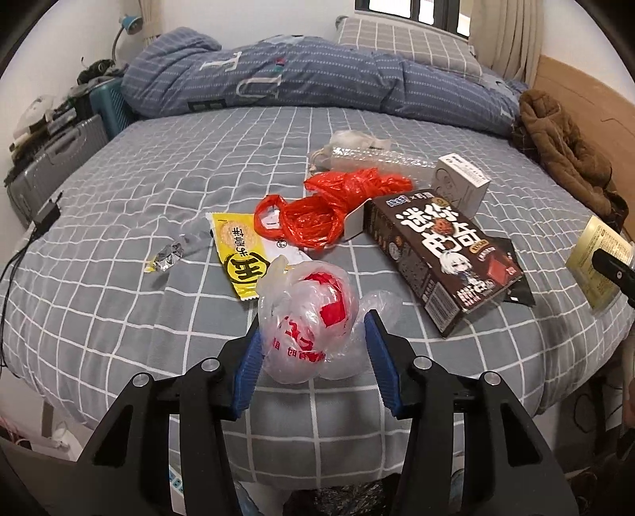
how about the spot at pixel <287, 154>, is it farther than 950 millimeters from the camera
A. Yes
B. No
B.

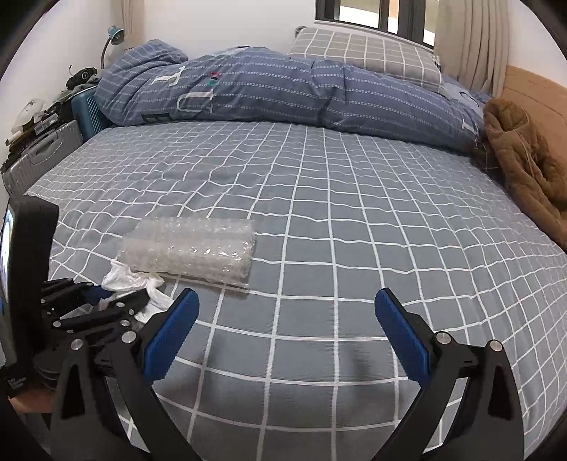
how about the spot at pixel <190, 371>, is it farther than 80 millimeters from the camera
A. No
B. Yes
B.

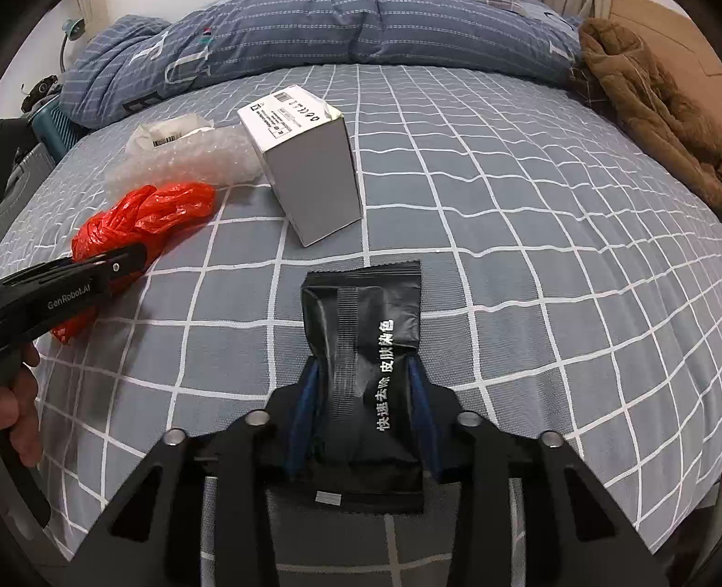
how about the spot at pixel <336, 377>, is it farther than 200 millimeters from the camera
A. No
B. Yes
A.

